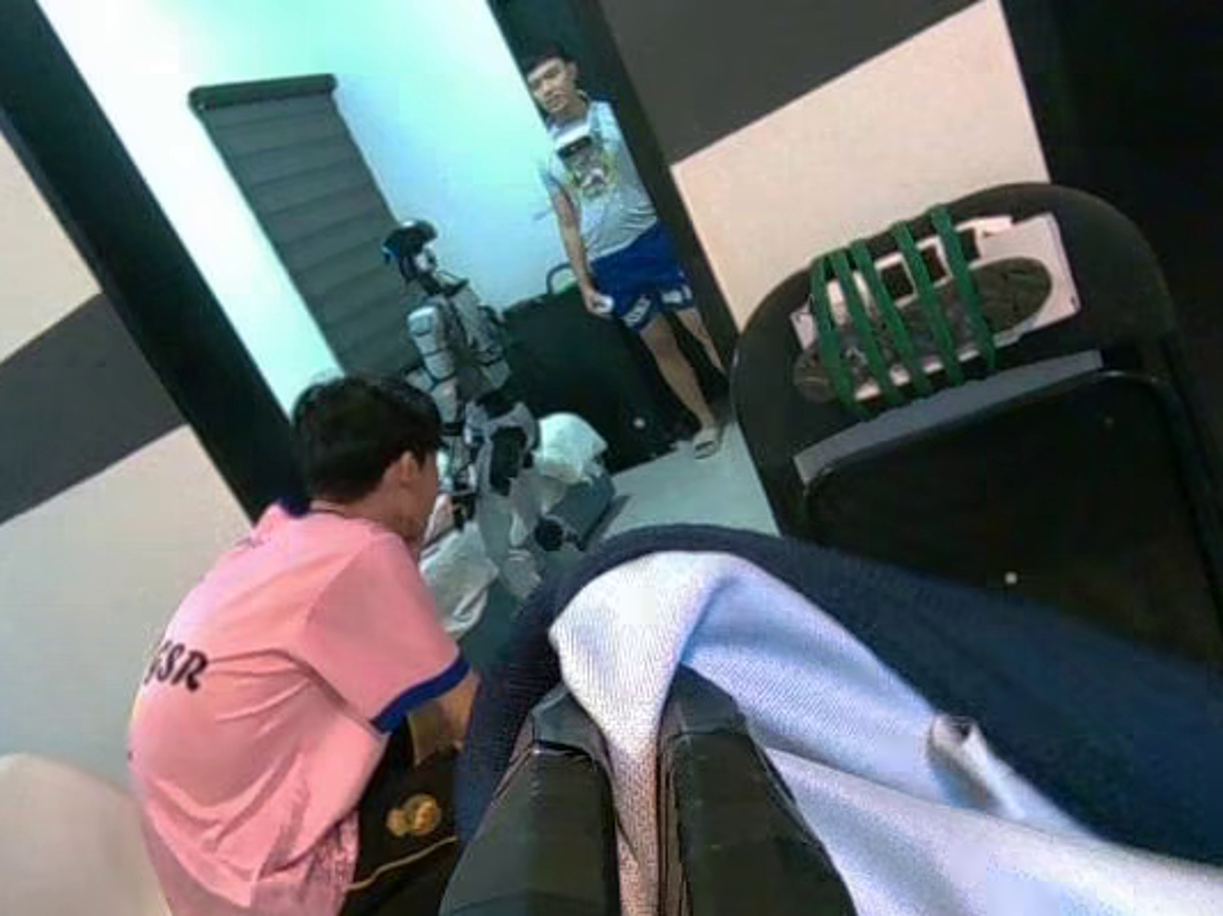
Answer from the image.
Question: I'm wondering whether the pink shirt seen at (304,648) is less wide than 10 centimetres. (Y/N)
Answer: N.

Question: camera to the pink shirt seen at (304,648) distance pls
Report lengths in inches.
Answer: 39.7 inches from the camera.

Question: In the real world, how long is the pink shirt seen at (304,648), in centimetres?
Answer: About 48.5 centimetres, I think.

